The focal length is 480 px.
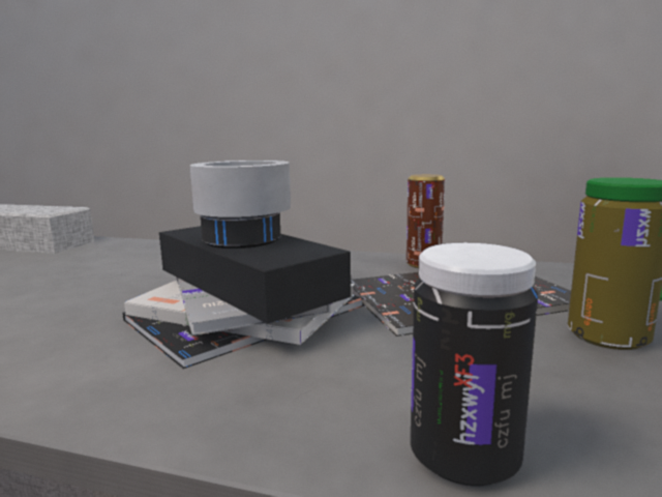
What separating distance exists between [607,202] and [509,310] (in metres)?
0.24

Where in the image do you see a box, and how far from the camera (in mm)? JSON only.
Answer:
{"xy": [260, 272], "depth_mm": 414}

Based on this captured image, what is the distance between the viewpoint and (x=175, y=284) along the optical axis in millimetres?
575

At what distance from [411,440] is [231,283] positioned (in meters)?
0.23

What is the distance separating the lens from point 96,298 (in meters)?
0.60

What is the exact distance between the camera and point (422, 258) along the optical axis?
27.1 cm

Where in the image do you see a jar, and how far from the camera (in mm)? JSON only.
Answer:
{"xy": [618, 263], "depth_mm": 419}

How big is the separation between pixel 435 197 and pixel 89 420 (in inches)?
19.76

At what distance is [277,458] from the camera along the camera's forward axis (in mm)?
302

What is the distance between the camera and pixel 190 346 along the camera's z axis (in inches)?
17.32

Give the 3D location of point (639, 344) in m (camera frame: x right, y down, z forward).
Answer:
(0.278, 0.086, 0.432)

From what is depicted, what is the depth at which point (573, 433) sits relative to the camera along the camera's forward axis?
322 mm

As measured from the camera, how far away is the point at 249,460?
0.30 metres

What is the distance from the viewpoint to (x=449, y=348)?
255 mm

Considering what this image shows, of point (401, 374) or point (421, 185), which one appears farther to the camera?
point (421, 185)

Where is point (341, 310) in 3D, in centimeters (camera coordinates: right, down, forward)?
(1.2, 6.9, 53.9)

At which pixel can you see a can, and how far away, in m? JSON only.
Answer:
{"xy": [424, 214], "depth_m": 0.681}

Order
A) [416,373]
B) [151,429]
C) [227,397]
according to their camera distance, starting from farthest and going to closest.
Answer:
1. [227,397]
2. [151,429]
3. [416,373]

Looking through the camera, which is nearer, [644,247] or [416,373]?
[416,373]

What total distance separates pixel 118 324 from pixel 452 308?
0.40m
